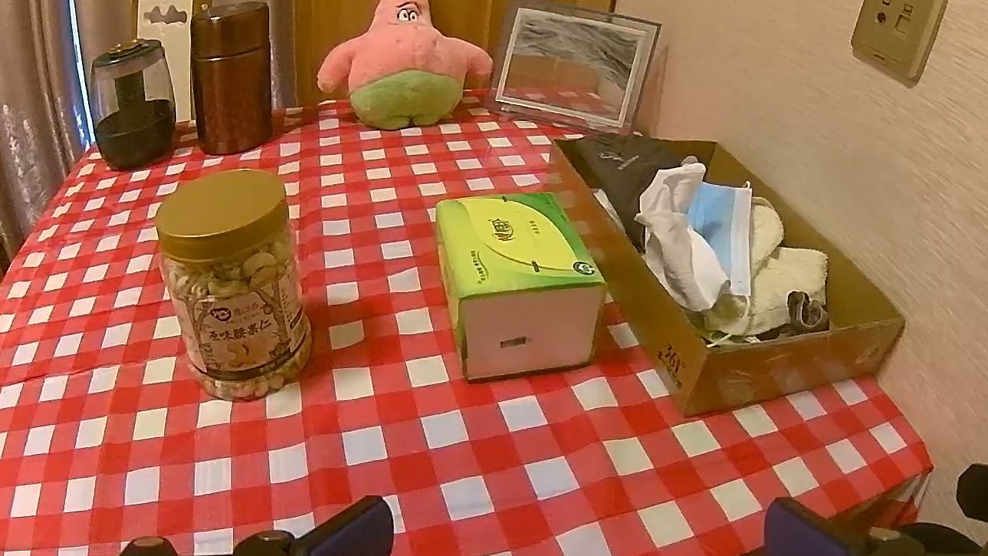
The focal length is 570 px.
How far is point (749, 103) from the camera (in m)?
0.58
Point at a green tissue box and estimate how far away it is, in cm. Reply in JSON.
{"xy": [519, 277], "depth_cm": 36.0}
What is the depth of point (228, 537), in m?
0.28
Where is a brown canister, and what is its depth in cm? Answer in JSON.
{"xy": [231, 77], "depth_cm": 55.8}
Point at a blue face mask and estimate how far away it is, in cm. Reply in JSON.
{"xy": [722, 227], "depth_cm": 51.8}
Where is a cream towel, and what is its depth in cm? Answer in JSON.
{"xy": [795, 269], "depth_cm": 51.5}
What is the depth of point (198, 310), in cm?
30.6
